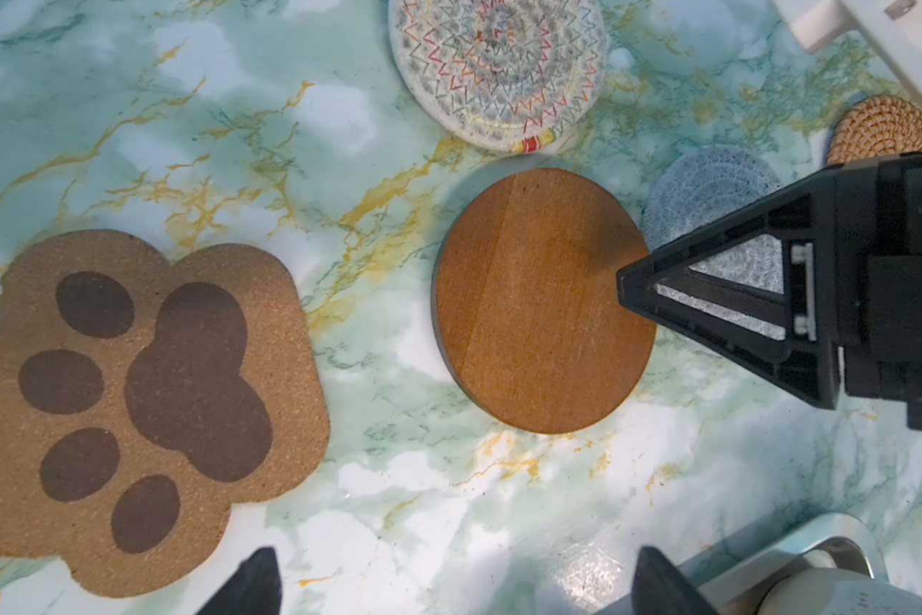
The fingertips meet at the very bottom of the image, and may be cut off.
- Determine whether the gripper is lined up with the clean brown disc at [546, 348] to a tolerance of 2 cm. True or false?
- False.
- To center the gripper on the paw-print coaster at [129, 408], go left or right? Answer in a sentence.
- To reach the paw-print coaster at [129, 408], the hand has to go left.
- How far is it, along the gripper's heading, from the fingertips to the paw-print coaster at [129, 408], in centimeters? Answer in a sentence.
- Depth-wise, along the approach, the paw-print coaster at [129, 408] lies in front of the fingers by 7.5 cm.
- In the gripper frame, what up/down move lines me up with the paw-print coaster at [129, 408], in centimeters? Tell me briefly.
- You'd move 2.2 cm down.
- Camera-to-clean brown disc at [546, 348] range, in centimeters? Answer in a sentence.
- The estimated depth of the clean brown disc at [546, 348] from the camera is 21.3 cm.
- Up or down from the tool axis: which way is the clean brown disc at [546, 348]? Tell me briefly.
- Move down.
